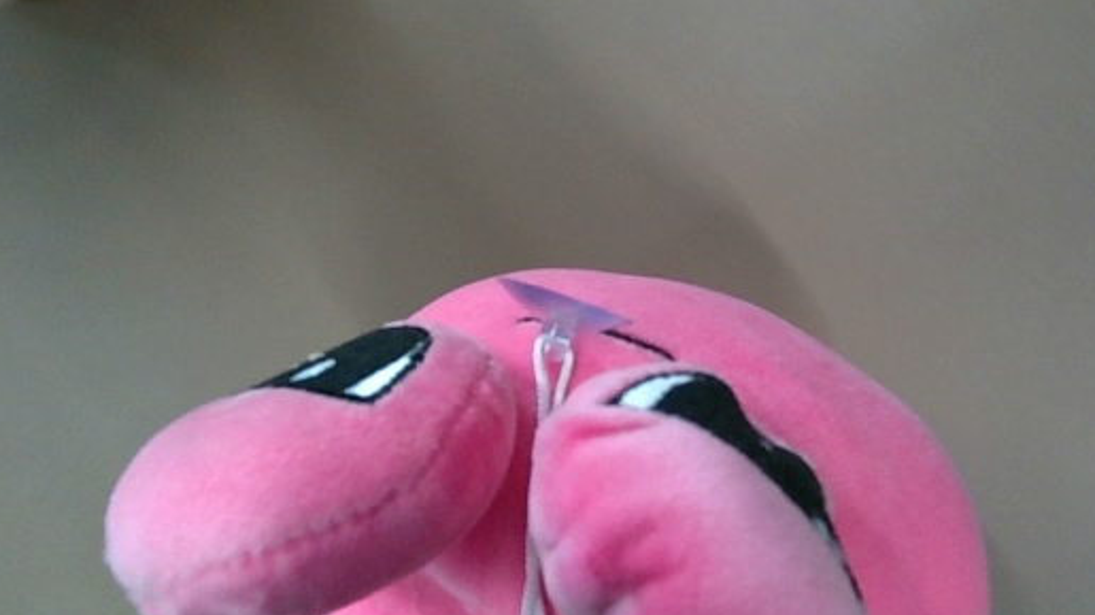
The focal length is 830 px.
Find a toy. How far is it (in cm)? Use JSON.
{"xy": [562, 471], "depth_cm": 10.8}
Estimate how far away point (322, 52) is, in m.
0.362
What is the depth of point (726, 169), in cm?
31.8
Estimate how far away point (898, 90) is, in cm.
29.2
